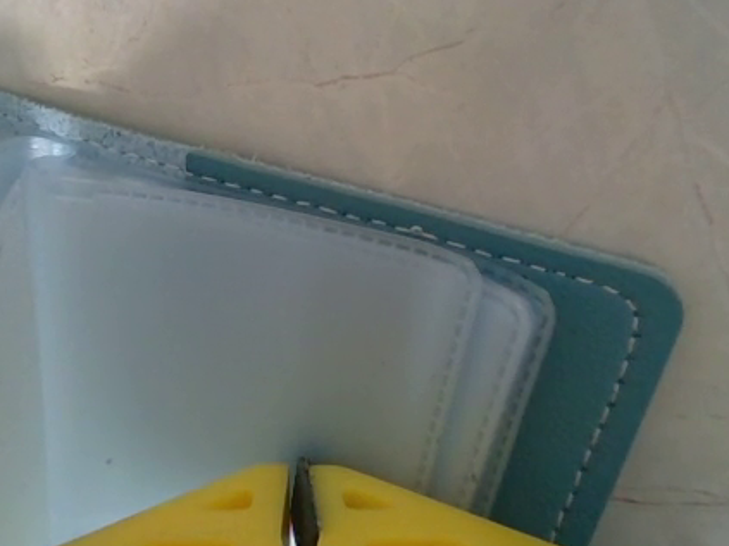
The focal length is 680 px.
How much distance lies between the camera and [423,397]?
0.09m

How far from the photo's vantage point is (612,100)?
0.07 metres

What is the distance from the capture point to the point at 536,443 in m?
0.09

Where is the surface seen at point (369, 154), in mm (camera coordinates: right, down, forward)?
(1, -14, 78)

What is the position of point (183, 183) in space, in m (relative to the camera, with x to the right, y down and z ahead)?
(-0.023, -0.011, 0.084)

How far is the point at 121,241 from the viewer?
89mm

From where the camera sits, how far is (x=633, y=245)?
0.243 ft

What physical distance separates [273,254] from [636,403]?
1.78 inches

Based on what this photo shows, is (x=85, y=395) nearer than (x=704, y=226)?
No

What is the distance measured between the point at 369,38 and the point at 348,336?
36mm

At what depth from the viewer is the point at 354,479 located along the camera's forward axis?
8.4 centimetres

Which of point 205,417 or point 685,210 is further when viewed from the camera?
point 205,417

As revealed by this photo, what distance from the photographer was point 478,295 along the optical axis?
0.08 metres

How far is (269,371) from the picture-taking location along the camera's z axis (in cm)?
9.0

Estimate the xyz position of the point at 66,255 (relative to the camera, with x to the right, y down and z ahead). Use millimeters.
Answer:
(-42, -2, 92)

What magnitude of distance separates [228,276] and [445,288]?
0.03 m

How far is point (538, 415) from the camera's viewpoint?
84mm

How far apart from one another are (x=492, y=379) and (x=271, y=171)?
1.43 inches

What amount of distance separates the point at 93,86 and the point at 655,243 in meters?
0.07
